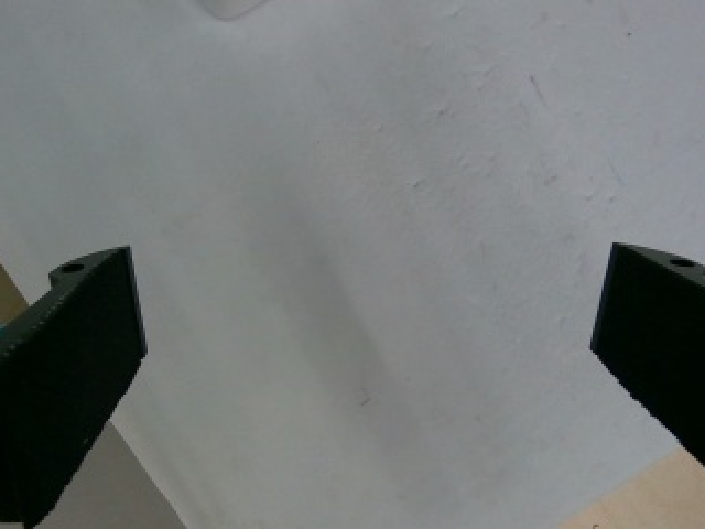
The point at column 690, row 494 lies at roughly 0.245 metres from the camera.
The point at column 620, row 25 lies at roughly 0.218 metres from the camera.
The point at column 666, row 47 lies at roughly 0.221 metres from the camera.
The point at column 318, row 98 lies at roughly 0.203 metres from the camera.
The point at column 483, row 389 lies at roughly 0.221 metres from the camera.
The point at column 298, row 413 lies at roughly 0.211 metres from the camera.
